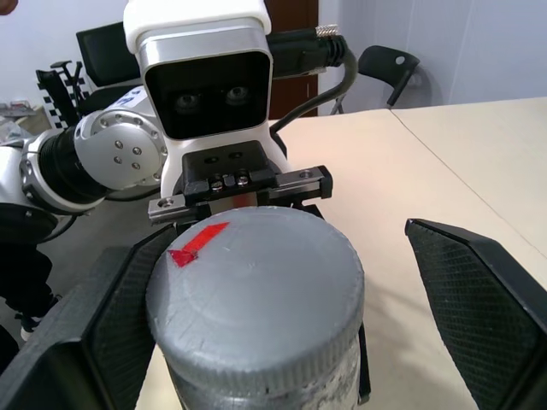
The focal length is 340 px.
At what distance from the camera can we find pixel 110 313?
61 millimetres

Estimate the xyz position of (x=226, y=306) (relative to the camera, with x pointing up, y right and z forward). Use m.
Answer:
(-0.020, -0.008, 0.065)

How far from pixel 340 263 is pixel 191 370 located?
0.039 meters

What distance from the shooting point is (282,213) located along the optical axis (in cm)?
9.2

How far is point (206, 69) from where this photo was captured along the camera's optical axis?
0.106 metres

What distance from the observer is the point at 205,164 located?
0.140 meters

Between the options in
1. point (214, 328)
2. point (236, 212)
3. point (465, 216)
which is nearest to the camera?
point (214, 328)

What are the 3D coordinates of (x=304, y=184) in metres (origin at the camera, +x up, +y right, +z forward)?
(0.010, 0.016, 0.142)

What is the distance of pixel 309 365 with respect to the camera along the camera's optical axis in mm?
63

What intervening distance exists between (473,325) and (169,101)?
0.111m

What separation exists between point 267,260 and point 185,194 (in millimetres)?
60

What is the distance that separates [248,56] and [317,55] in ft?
0.131

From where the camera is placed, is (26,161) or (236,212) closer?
(236,212)

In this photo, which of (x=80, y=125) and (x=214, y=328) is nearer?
(x=214, y=328)

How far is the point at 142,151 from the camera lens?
223mm

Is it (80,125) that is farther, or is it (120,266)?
(80,125)

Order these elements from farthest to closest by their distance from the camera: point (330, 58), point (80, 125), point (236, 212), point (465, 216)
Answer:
point (465, 216) > point (80, 125) > point (330, 58) > point (236, 212)

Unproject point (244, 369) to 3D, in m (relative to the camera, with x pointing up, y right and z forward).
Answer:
(-0.030, -0.004, 0.062)

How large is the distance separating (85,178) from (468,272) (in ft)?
0.812

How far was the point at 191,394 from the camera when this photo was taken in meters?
0.073

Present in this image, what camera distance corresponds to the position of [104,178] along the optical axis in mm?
238

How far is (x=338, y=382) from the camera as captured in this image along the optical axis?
73 millimetres

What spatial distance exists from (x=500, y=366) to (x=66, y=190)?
275 mm
